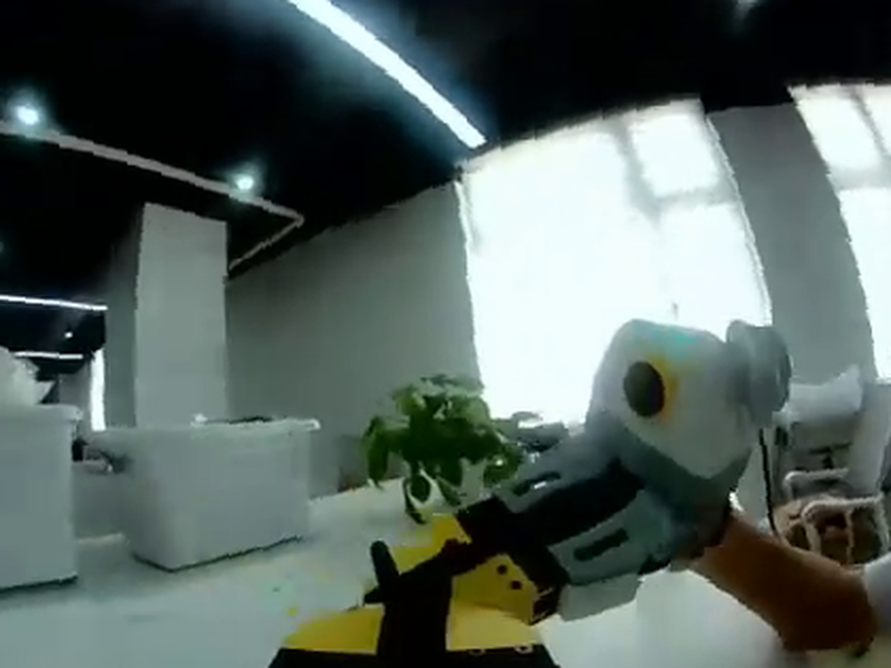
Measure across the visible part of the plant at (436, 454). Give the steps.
Actual size ~ 30.0 cm
Edge pixels: (404, 496), (481, 397)
Apparent size = sqrt((481 - 404)**2 + (496 - 397)**2) = 125 px
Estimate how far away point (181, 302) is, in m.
2.739
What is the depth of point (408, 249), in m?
3.150
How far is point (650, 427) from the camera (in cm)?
15.9
